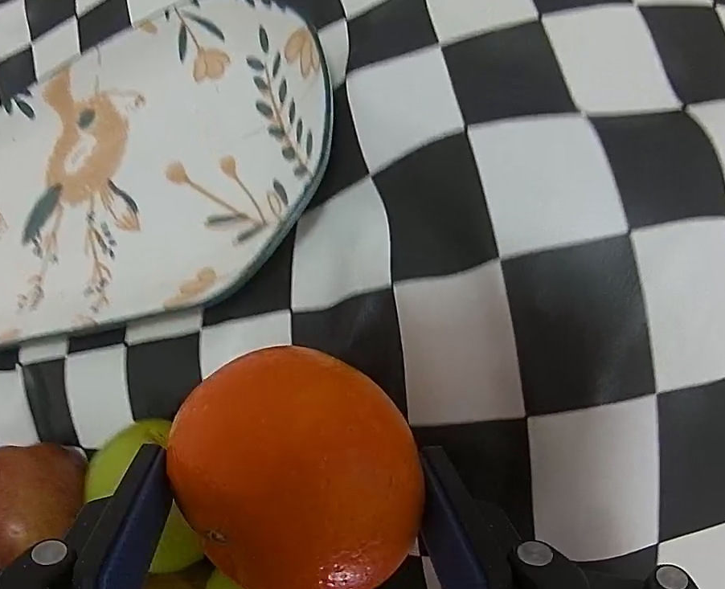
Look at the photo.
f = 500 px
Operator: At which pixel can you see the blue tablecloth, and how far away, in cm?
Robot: This photo doesn't show any blue tablecloth.
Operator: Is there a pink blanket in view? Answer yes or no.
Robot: no
Operator: Can you see a black-and-white checkered tablecloth? Answer yes or no.
Robot: yes
Operator: Find a floral oval plate and give the pixel.
Robot: (133,176)
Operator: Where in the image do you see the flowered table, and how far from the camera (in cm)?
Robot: I can't spot any flowered table.
Operator: What depth does the camera see the spot at pixel (158,39) at (cm)?
Robot: 21.7 cm
